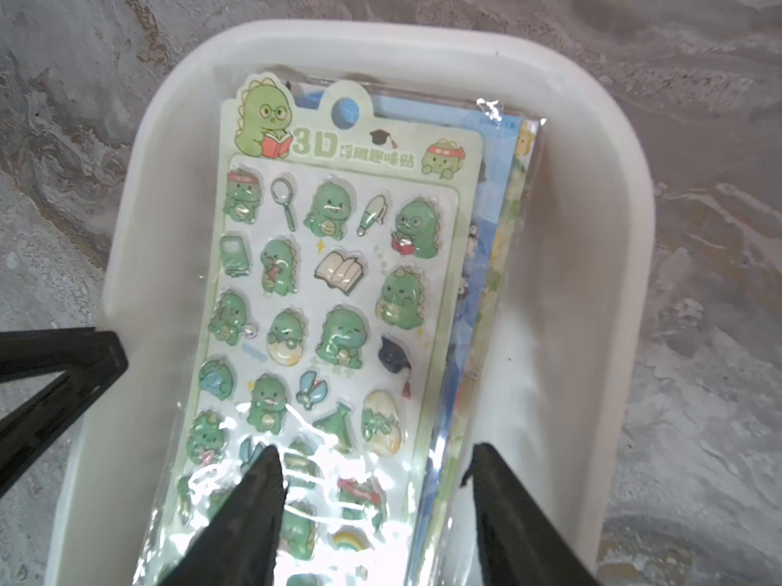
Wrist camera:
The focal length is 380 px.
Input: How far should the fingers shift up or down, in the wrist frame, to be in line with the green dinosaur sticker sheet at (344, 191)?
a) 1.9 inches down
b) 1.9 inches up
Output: b) 1.9 inches up
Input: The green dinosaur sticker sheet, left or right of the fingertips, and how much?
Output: 0.6 inches left
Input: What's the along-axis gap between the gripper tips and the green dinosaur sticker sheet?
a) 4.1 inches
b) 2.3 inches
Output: b) 2.3 inches
